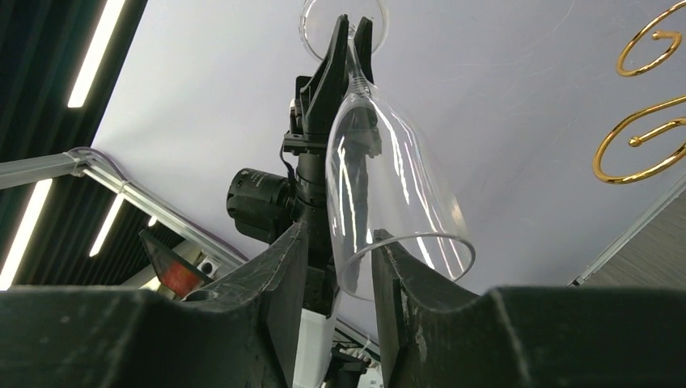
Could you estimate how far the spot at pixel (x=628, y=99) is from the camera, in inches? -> Estimated at 23.1 in.
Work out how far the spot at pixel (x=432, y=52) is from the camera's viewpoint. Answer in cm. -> The camera is 60.1 cm from the spot at pixel (x=432, y=52).
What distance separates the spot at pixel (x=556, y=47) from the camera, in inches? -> It's roughly 22.8 in from the lens.
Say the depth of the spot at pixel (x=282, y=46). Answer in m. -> Its depth is about 0.620 m.
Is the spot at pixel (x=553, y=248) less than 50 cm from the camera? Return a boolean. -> false
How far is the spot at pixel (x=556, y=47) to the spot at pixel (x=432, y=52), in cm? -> About 20.4 cm, straight-line.
